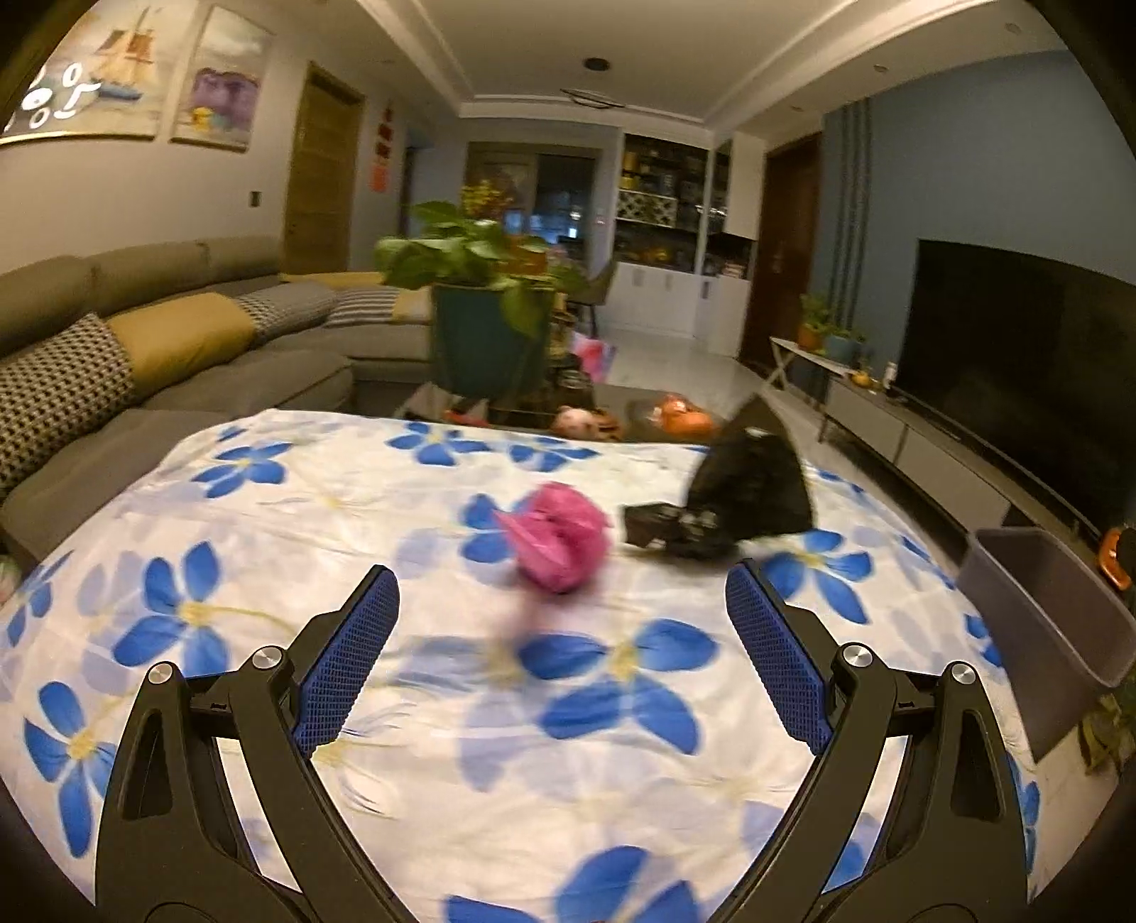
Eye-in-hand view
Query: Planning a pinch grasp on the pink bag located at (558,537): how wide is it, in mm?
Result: About 56mm.
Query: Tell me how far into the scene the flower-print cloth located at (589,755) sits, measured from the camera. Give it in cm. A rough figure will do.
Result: About 15cm.
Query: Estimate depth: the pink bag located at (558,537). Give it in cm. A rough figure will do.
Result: About 23cm.
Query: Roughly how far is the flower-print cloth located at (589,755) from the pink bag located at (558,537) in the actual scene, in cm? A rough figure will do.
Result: About 12cm.
